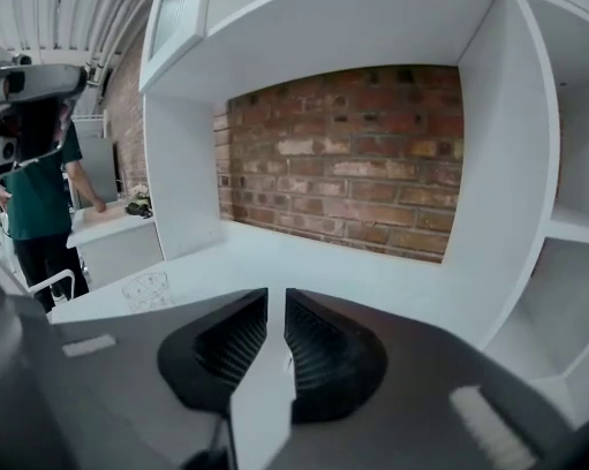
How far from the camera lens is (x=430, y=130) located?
32.0cm

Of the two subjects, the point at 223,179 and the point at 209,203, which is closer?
the point at 209,203

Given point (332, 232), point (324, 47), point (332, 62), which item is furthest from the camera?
point (332, 232)

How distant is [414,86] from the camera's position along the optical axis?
0.947ft

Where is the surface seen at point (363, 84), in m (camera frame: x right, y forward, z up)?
(0.189, 0.335, 0.376)

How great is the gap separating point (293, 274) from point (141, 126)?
1.626 m

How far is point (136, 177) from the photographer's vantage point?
3.996 ft

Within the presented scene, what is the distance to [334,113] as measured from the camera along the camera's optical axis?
1.304 feet

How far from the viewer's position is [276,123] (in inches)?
18.83

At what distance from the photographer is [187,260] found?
520 mm

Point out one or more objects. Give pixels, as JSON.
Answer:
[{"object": "patterned glass", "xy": [146, 288]}]

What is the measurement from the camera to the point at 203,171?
53.5cm

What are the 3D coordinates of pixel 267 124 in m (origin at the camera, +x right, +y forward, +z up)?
(-0.083, 0.492, 0.356)

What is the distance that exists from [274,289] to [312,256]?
136 millimetres

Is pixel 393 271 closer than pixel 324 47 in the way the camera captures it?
No

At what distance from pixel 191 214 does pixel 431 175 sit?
2.379 ft

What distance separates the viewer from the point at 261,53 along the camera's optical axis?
0.225 m

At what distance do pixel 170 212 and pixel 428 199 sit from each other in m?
0.740
